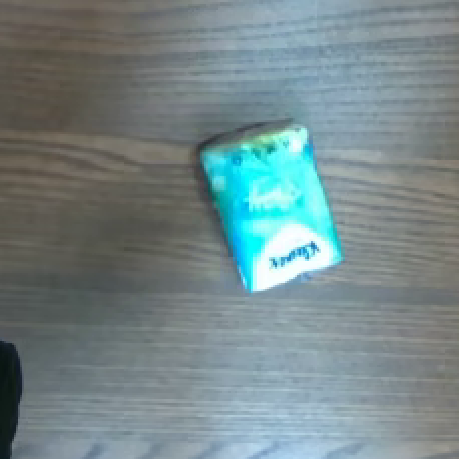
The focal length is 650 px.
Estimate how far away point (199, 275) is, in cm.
34.0
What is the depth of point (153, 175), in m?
0.331
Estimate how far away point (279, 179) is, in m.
0.312
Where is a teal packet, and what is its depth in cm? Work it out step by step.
Position in the image: (261, 167)
Edge pixels: (247, 127), (296, 275)
Size in pixels = √((296 − 247)² + (275 − 127)²) = 156 px
True size ≈ 7.7 cm
Depth = focal length × true size / size in pixels = 650 × 7.7 / 156 = 32.1 cm
